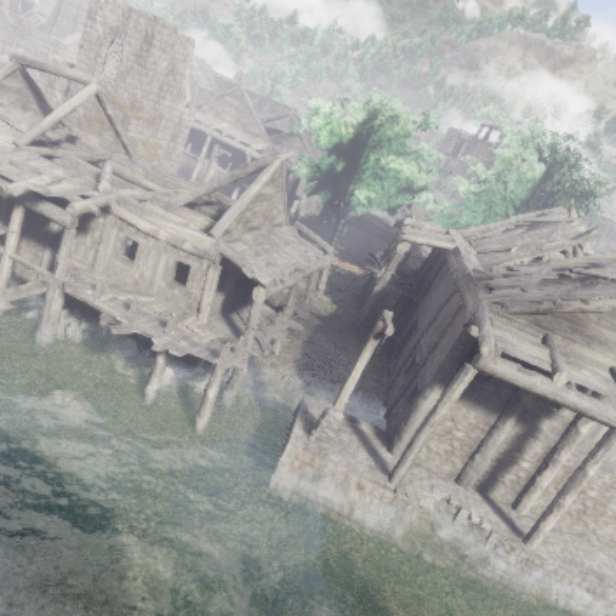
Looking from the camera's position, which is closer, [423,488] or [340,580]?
[340,580]

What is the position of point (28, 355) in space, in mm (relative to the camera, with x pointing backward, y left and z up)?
(-18857, 10018, -1722)

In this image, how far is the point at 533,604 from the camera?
55.4 feet

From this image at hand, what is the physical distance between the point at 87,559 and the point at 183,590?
234 cm

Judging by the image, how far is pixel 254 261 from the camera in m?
21.3

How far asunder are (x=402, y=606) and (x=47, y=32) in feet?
240

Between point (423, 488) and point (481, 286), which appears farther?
point (481, 286)

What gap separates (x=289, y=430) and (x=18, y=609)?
10.6 metres

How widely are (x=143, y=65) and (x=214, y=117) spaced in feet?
50.9

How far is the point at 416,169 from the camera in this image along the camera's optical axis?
38952 mm

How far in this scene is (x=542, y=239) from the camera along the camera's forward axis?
2630 cm

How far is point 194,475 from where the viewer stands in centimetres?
1635

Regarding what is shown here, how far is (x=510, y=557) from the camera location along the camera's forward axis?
17151 millimetres

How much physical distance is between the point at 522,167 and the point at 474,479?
76.8ft

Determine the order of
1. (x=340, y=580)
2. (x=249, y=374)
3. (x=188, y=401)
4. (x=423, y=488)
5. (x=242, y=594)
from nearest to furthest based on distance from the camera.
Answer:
(x=242, y=594)
(x=340, y=580)
(x=423, y=488)
(x=188, y=401)
(x=249, y=374)

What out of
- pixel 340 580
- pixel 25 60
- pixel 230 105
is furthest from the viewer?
pixel 230 105

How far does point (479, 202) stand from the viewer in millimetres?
36775

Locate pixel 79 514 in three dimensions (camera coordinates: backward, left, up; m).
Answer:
(-13.00, 5.79, -5.22)

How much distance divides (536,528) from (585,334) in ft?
20.3

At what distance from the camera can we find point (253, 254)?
855 inches

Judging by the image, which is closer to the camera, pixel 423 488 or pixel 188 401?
pixel 423 488

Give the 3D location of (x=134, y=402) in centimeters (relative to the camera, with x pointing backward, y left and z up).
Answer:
(-1868, 610, -335)

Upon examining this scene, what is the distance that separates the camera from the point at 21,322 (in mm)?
20670
